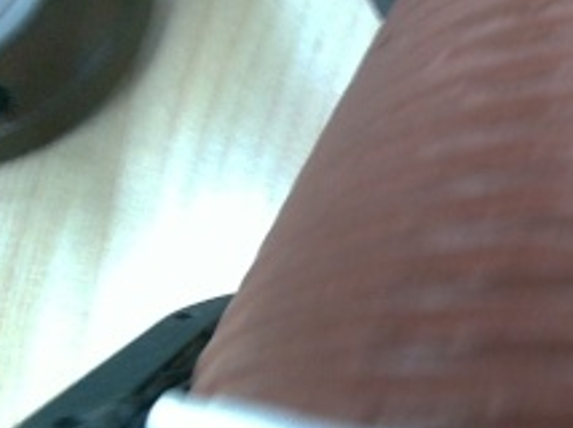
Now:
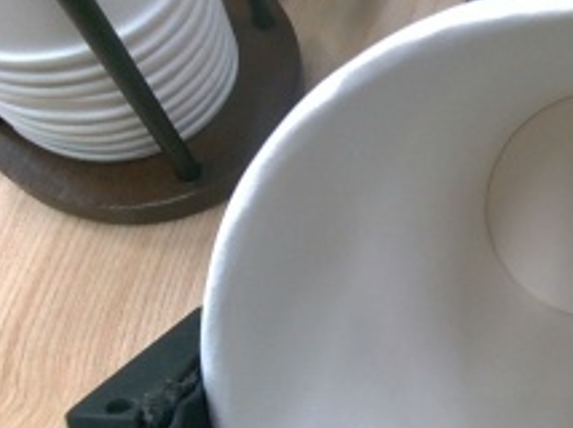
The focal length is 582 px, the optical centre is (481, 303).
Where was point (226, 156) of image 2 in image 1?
[44, 77]
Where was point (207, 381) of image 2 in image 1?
moved
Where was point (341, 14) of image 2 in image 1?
out of view
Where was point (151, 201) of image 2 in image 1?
out of view
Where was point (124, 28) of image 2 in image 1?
out of view
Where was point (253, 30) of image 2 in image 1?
out of view
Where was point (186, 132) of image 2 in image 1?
out of view
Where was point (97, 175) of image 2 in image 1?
out of view
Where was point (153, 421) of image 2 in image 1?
on the gripper
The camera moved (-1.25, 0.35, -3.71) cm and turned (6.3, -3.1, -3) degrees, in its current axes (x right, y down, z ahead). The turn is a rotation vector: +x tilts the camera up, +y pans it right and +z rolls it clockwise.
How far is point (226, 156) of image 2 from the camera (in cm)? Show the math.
In image 1: (44, 77)
Lens distortion: small
Without the rotation = (44, 77) rotated by (-6.3, 3.1, 3) degrees = (116, 135)
Disparity in x = 116 - 226 = -110 px
Pixels from centre = 116 - 481 = -365 px
Depth = (focal length * move right - pixels from centre * move ahead) / disparity = (582 * (-1.25) - (-365) * (-3.71)) / (-110) = (-727.5 - 1354.15) / (-110) = -2081.65 / (-110) = 18.9 cm
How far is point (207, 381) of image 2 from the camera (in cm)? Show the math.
In image 1: it moved, so can't triangulate
Depth ~ 6.0 cm
